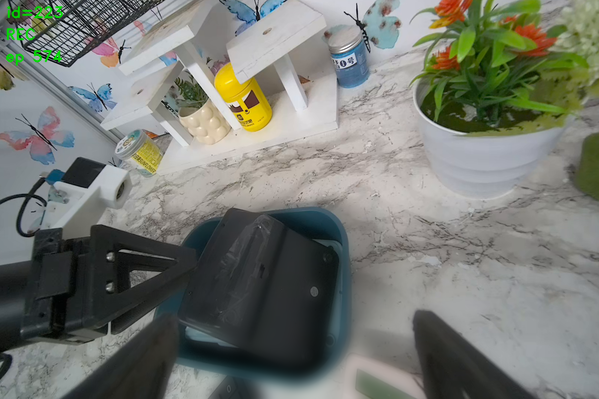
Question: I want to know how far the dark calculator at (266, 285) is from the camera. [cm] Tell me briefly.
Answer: Estimated at 23.6 cm.

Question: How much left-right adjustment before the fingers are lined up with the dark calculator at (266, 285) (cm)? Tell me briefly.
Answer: Best guess: 2.3 cm left.

